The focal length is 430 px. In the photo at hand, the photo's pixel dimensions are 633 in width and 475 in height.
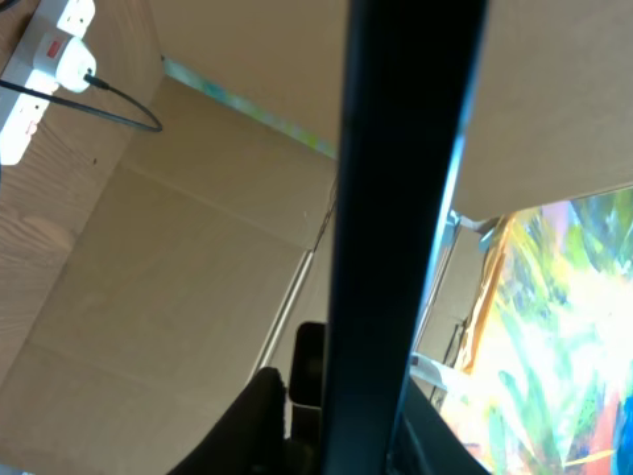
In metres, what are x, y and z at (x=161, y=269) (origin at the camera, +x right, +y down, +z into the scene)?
(-0.317, 0.066, 0.881)

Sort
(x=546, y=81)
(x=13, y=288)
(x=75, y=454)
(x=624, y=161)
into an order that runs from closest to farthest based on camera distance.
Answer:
(x=546, y=81)
(x=624, y=161)
(x=13, y=288)
(x=75, y=454)

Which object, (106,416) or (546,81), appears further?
(106,416)

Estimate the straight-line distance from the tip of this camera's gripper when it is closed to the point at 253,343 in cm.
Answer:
85.0

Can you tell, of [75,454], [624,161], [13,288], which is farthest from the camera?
[75,454]

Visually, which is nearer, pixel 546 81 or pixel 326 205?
pixel 546 81

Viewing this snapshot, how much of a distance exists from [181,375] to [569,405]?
956 millimetres

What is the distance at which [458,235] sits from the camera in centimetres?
104.9

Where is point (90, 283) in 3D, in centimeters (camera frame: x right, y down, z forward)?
(-44.8, 9.0, 85.0)

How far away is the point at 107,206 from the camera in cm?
87.0

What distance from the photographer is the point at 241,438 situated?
62mm

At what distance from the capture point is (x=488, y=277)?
104.7 cm

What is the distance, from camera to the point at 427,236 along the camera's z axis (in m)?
0.04

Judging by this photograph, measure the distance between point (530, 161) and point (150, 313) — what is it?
0.75 m

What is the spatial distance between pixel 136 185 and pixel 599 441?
1.30m

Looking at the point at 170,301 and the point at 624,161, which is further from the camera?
the point at 170,301

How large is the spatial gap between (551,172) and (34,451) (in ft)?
3.38

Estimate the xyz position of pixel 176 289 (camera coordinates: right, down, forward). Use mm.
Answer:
(-289, 107, 884)

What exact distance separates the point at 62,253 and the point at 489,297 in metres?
0.94

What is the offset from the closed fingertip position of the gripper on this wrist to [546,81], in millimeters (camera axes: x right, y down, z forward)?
(257, -209, 378)

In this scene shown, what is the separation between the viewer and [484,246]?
1060 mm

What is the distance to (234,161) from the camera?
0.93 m

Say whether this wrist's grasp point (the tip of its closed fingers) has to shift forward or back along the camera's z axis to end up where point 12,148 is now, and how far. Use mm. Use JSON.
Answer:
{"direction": "forward", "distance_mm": 360}

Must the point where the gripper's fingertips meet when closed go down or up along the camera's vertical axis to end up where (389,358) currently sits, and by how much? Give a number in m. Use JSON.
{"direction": "up", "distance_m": 0.020}

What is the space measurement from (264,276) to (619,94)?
2.264 feet

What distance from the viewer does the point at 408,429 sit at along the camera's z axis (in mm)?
66

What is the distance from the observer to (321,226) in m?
0.97
